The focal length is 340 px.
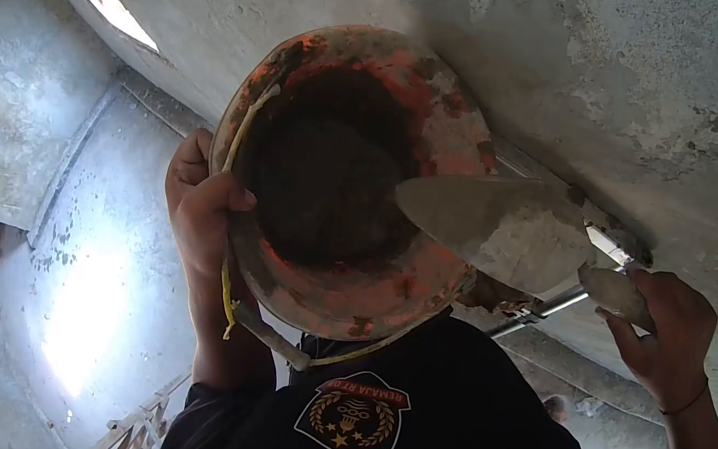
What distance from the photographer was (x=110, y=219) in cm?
219.1

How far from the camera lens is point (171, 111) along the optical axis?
225.6 cm

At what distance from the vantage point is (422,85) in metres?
0.33

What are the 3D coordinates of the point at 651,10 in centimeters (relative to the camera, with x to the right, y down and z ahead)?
(17.6, -13.5, 11.4)

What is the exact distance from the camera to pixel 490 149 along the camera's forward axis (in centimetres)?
34.6

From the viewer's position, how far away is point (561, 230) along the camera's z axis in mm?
220

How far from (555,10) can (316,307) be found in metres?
0.31

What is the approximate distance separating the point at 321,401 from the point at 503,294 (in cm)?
45.7

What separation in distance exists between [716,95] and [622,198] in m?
0.22

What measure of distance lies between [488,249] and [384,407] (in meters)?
0.15

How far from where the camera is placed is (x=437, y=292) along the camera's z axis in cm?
34.1

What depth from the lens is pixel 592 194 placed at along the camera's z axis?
1.137ft

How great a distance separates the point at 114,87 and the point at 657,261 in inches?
136.02

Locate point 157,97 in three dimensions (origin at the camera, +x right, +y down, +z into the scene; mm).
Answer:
(-1625, -962, 2159)

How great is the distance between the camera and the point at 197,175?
23.7cm

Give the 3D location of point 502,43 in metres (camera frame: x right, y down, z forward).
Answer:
(0.122, -0.161, 0.246)

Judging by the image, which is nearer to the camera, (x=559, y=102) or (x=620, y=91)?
(x=620, y=91)

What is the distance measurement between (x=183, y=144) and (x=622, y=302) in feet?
1.22

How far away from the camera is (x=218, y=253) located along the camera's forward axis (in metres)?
0.23
